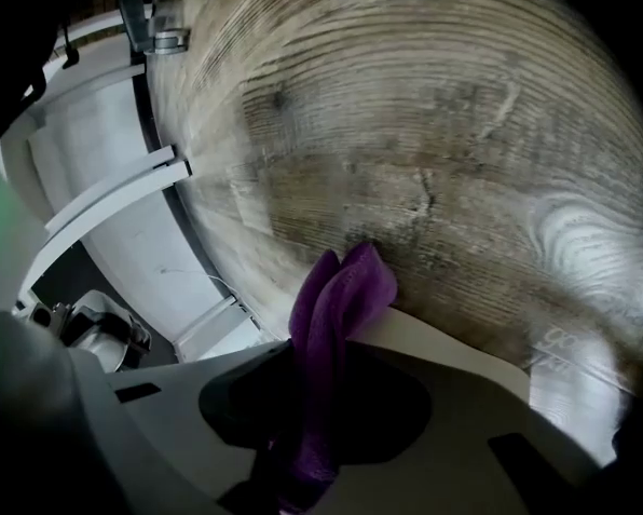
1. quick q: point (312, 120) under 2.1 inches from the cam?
no
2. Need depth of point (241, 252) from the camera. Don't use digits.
sixteen inches
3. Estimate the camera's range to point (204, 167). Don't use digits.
twelve inches
